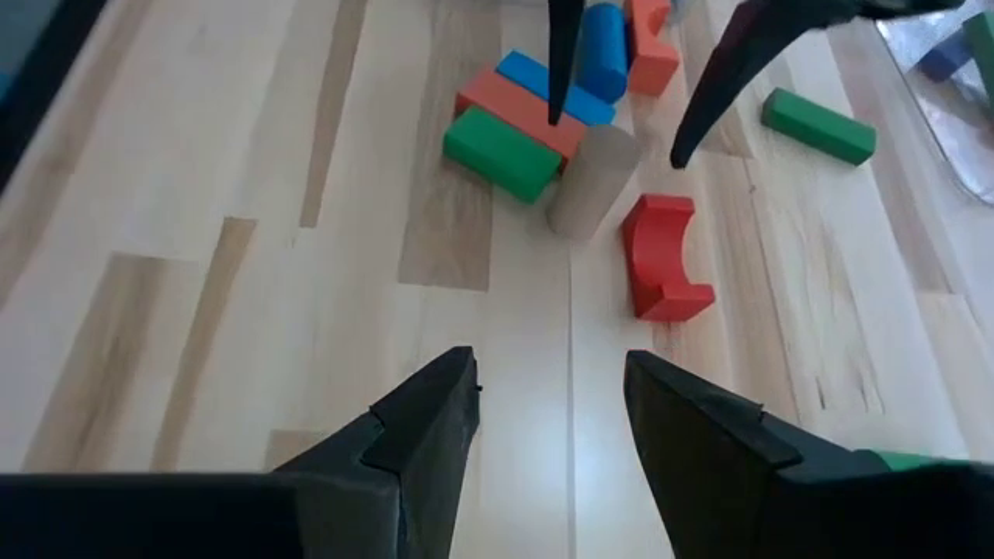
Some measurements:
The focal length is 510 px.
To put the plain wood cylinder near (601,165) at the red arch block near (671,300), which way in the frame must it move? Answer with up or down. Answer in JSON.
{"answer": "down"}
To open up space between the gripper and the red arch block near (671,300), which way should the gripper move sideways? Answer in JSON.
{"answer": "left"}
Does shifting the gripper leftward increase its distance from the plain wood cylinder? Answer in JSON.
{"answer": true}
